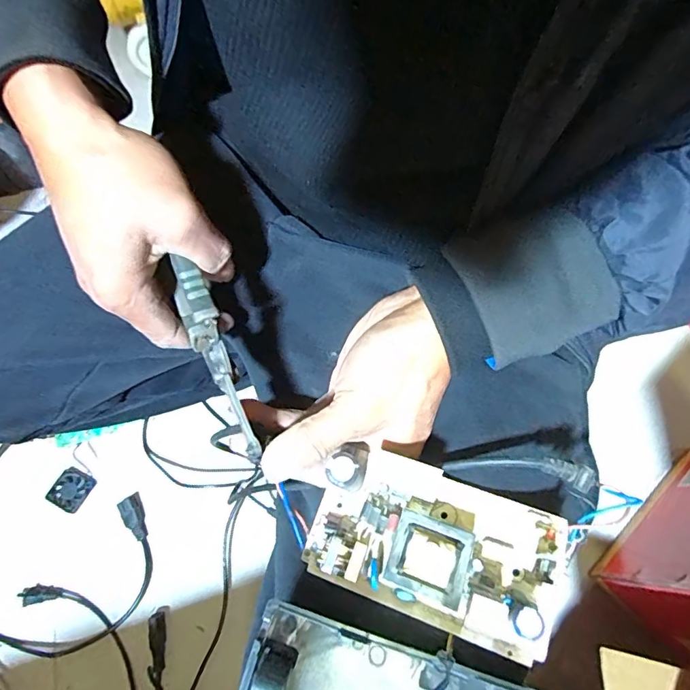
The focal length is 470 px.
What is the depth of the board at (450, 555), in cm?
24.0
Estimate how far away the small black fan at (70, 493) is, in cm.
69.1
